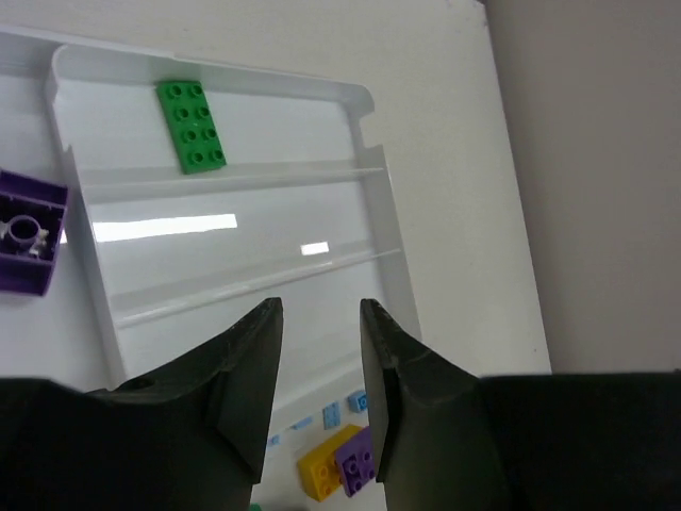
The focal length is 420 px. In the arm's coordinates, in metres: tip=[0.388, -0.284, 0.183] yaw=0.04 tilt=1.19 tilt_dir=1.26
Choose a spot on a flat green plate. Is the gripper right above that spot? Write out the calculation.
Flat green plate: at (192, 126)
Where the gripper would land: (167, 319)
Gap right in the picture ≈ 0.004 m
Gap up in the picture ≈ 0.137 m
Picture right, in the arm's axes = (cos(yaw), sin(yaw)) = (cos(0.04), sin(0.04)) = (0.999, 0.040)
Picture up, in the arm's axes = (-sin(yaw), cos(yaw)) = (-0.040, 0.999)
Move = gap right · picture right + gap up · picture up = 0.004 · (0.999, 0.040) + 0.137 · (-0.040, 0.999) = (-0.001, 0.137) m
Target = tip + move = (0.388, -0.284) + (-0.001, 0.137) = (0.387, -0.147) m
Length of the move = √((-0.001)² + 0.137²) = 0.137 m
Lined up (within 0.02 m)? 0.137 ≥ 0.02, so no
